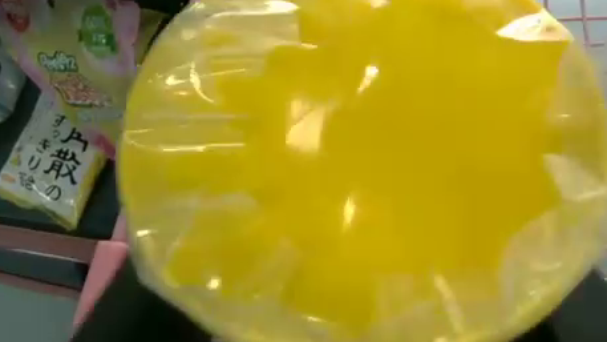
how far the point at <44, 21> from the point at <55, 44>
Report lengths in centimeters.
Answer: 1.7
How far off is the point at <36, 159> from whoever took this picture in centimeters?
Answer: 46.8
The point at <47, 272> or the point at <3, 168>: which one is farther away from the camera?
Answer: point at <47, 272>
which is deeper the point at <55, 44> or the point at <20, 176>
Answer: point at <20, 176>
